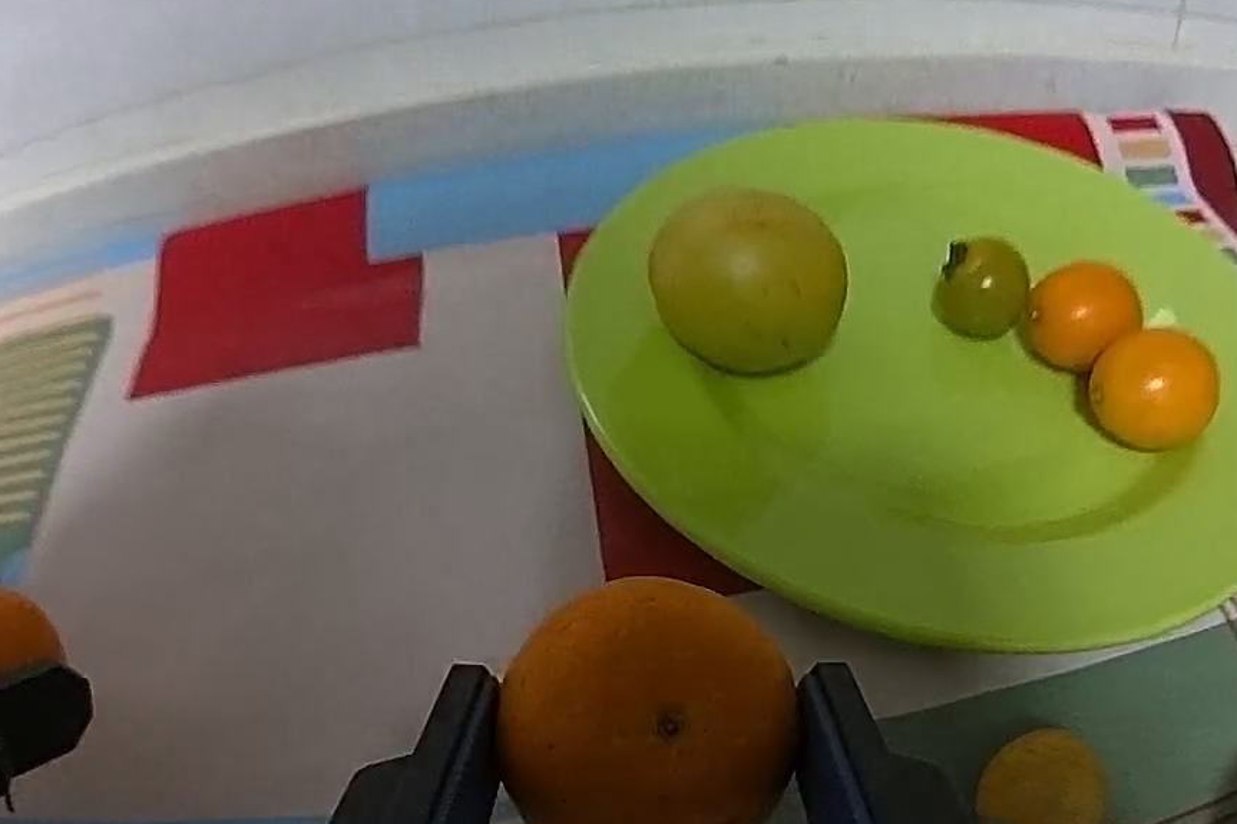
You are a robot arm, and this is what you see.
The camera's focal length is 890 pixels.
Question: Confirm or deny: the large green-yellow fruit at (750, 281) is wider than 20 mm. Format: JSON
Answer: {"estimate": true}

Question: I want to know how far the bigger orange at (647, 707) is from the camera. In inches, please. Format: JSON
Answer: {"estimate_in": 4.0}

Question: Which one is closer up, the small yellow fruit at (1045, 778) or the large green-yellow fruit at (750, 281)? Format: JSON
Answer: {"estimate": "small yellow fruit"}

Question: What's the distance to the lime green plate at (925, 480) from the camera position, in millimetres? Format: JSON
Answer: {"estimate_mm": 214}

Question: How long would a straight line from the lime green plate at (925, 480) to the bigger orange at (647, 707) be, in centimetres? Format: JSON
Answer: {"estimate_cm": 13.3}

